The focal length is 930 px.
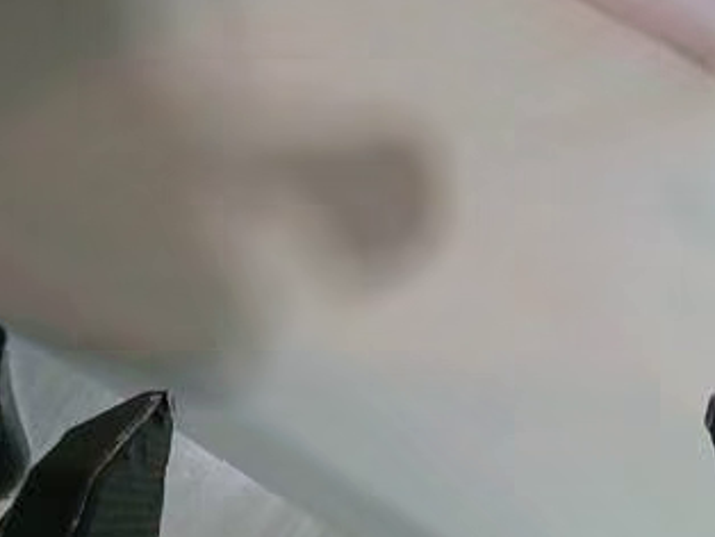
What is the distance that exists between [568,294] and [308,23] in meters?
0.083

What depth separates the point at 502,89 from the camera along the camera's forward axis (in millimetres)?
201

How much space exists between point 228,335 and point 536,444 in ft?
0.249

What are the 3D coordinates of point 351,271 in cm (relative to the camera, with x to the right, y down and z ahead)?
(-0.1, 0.1, 19.9)

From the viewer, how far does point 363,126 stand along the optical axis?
0.196 m

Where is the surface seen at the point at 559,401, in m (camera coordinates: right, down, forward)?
(0.047, 0.031, 0.212)

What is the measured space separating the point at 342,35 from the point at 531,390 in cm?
9.0

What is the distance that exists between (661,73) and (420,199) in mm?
63

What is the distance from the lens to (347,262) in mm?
199

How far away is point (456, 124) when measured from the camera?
20.0 centimetres

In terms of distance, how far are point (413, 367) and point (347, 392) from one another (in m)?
0.016

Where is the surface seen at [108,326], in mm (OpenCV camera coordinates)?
(-52, 12, 193)

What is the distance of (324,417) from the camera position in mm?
202

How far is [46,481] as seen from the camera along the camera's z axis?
0.084 metres

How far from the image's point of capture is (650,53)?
208mm

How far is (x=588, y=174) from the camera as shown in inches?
8.18

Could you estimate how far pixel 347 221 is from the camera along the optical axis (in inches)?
7.79

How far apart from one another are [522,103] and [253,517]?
1.628 feet
